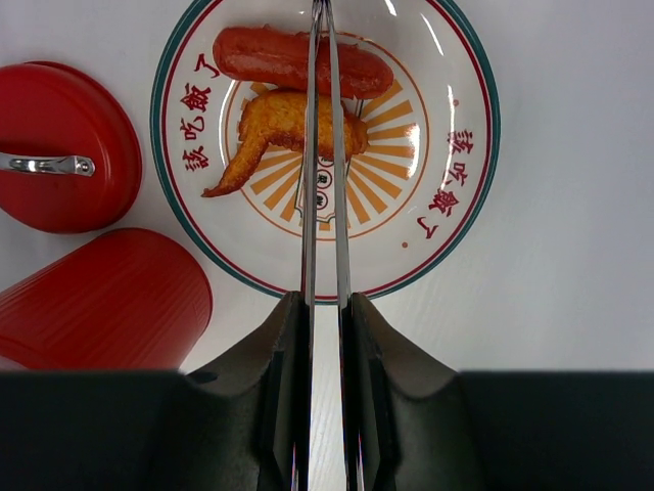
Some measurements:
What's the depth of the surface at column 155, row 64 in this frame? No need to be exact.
The depth is 24 cm.
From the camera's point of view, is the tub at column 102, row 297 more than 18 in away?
no
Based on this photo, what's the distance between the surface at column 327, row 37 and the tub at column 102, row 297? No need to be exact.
18 cm or so.
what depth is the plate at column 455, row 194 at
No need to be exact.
Estimated at 24 cm.
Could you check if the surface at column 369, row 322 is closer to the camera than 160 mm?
yes
